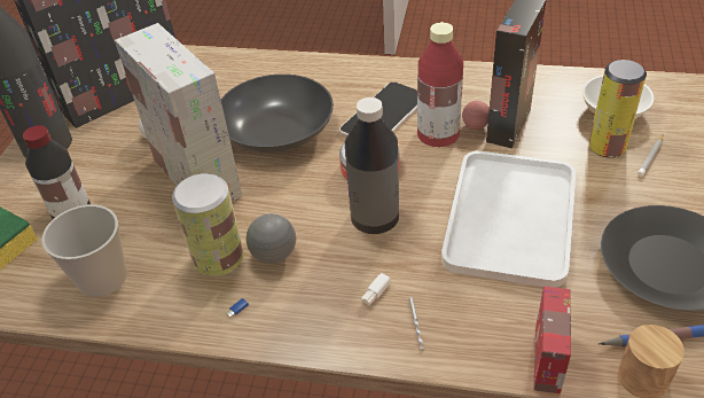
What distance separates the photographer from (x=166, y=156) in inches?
40.14

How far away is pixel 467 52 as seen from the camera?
252.3 centimetres

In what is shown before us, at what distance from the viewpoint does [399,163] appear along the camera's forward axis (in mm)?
1046

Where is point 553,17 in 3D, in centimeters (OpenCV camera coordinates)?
(72.3, -65.1, 264.9)

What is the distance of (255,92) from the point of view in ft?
3.82

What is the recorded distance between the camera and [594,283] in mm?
885

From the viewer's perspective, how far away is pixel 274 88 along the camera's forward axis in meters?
1.17

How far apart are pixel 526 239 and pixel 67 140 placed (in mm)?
698

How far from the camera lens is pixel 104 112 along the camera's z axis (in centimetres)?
118.5

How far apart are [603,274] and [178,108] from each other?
553 mm

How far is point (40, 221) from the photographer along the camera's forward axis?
1.02 meters

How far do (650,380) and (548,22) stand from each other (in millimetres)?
2088

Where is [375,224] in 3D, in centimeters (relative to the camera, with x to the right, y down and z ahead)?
(3.1, 3.3, 95.2)

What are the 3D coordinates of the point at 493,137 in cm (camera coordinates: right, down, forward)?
(20.6, -9.0, 107.1)

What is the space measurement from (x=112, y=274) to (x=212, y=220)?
15.2cm

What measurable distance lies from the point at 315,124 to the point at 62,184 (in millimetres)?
371

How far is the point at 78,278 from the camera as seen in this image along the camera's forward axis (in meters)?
0.88

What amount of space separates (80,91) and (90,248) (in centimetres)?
31.2
